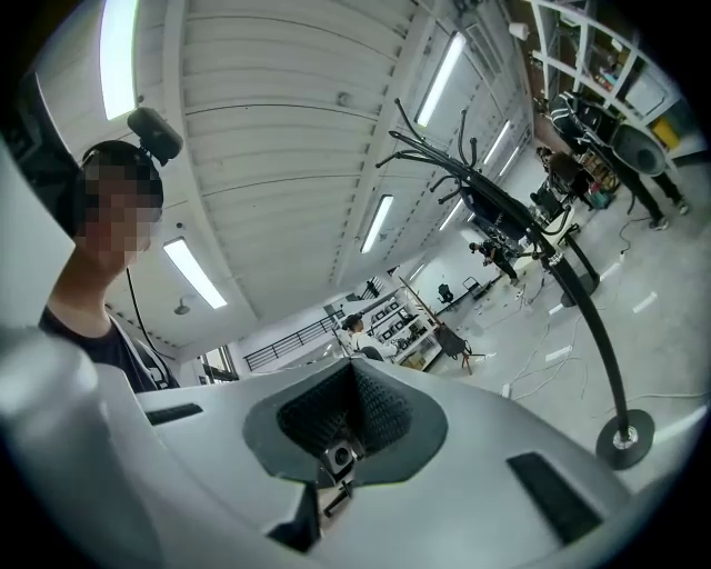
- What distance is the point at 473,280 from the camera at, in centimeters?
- Maybe 513.2 cm.
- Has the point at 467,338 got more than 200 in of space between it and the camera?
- no
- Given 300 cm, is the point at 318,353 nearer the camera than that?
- no
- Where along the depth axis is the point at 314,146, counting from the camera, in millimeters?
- Its depth is about 1407 mm.
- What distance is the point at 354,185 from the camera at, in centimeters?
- 211.3 cm, roughly.
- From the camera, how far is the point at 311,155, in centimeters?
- About 146.9 cm.
